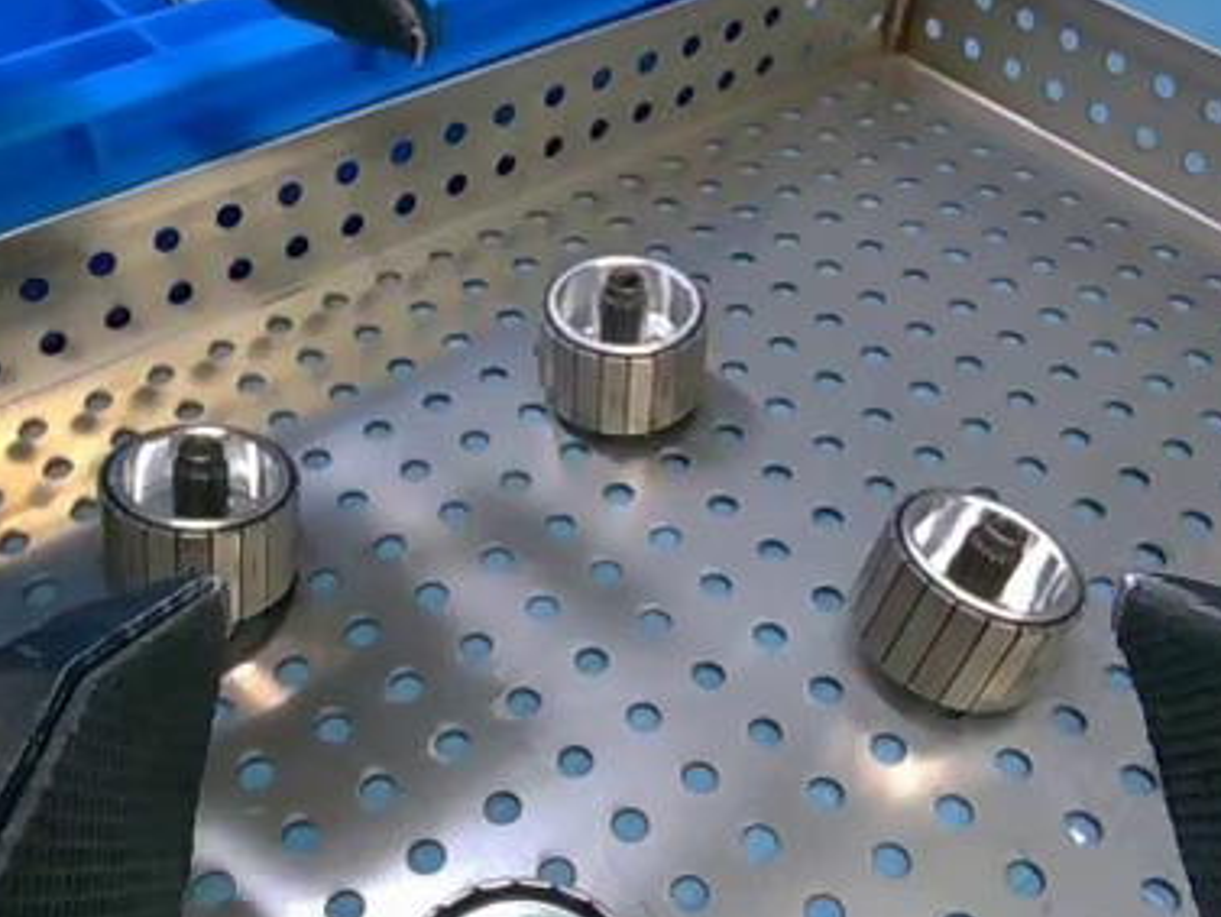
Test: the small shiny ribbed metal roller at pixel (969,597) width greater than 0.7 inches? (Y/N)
Y
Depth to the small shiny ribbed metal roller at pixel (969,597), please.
Estimated at 8.2 inches.
